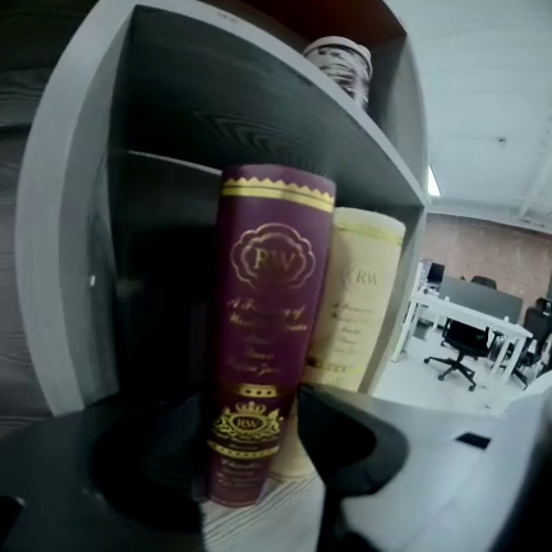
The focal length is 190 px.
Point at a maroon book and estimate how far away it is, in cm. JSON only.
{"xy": [274, 210], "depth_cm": 6.5}
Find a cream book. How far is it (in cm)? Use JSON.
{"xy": [367, 240], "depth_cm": 9.1}
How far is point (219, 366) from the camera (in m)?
0.080
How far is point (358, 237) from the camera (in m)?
0.091
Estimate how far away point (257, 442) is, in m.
0.086
